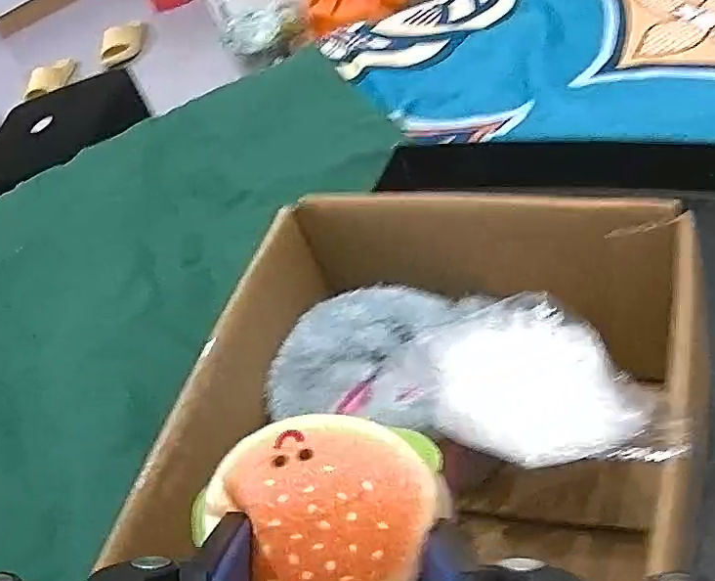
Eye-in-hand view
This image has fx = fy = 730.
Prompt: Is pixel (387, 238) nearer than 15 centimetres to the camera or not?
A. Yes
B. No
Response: B.

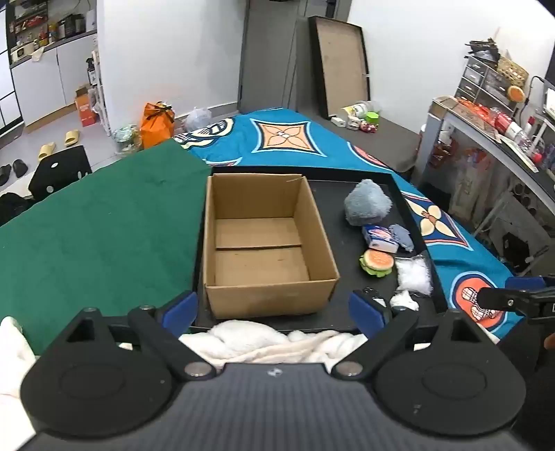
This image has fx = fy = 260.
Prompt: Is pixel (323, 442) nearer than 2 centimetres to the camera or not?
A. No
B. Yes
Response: A.

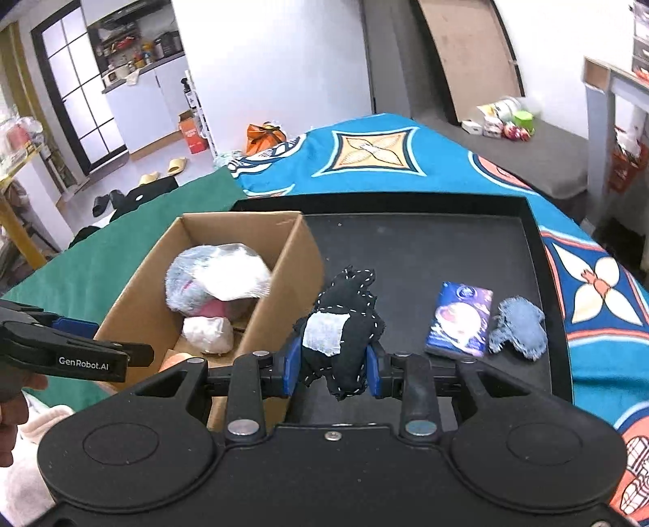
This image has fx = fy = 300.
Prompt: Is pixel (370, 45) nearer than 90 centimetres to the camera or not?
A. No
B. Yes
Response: A.

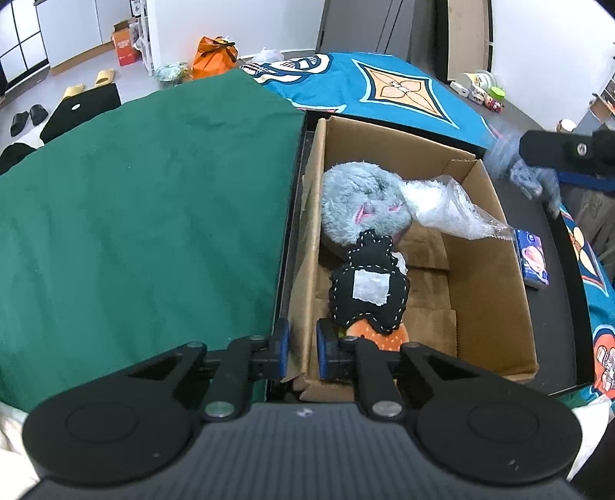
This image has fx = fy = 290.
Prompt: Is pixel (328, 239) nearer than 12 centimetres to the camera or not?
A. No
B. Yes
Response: A.

